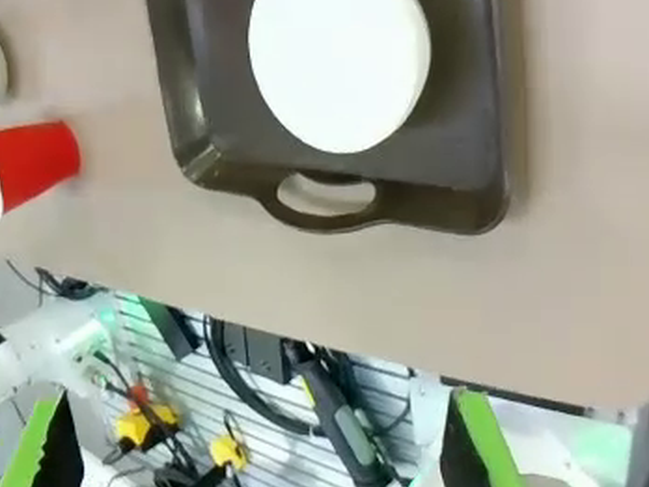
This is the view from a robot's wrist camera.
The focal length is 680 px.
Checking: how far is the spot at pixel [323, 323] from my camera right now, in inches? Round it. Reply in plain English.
The distance between the lens and the spot at pixel [323, 323] is 21 inches.

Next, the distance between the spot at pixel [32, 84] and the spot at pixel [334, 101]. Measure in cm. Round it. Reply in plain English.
Going straight from the spot at pixel [32, 84] to the spot at pixel [334, 101] covers 49 centimeters.

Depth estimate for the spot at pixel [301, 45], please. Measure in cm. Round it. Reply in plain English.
From where the picture was taken, the spot at pixel [301, 45] is about 37 centimeters away.

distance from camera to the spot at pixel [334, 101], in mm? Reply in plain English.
The spot at pixel [334, 101] appears at a camera distance of 367 millimeters.

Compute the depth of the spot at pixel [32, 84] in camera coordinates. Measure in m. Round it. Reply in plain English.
The spot at pixel [32, 84] sits 0.71 meters from the camera.

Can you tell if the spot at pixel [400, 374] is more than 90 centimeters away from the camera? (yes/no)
no

